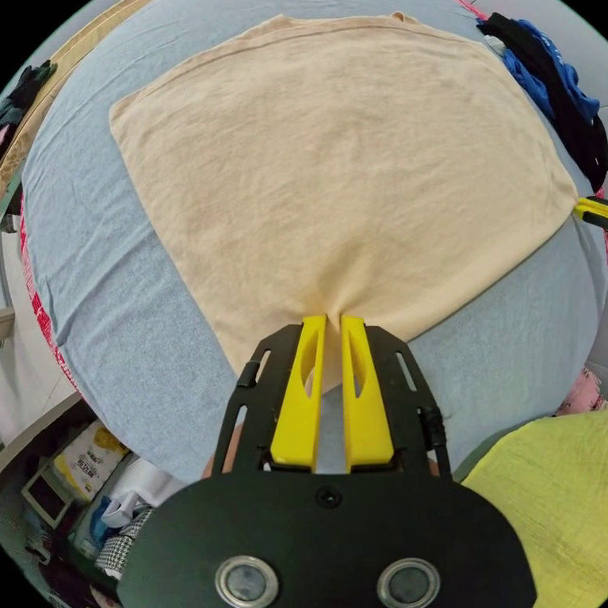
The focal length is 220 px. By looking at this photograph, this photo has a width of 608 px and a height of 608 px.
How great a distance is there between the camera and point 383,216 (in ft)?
0.641

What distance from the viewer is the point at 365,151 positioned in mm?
187

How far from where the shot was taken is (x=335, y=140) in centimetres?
18.2

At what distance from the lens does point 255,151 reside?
177 millimetres

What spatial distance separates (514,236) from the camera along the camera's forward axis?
20.4 cm

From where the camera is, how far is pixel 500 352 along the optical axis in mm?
230

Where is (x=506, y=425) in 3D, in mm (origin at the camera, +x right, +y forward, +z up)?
(356, 249, -210)

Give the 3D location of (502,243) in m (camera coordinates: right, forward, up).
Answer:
(0.244, 0.204, 0.083)

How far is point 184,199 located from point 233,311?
0.113m

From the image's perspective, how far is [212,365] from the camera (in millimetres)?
205

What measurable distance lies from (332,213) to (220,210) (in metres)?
0.097

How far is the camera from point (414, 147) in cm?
19.3

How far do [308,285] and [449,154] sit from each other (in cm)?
23.3

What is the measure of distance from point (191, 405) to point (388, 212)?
11.04 inches

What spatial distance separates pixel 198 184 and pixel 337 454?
314mm

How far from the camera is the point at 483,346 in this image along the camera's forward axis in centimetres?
22.5

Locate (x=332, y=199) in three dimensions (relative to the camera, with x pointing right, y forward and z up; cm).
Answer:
(2.4, 18.7, 9.3)

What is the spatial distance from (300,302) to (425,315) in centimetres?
12.6
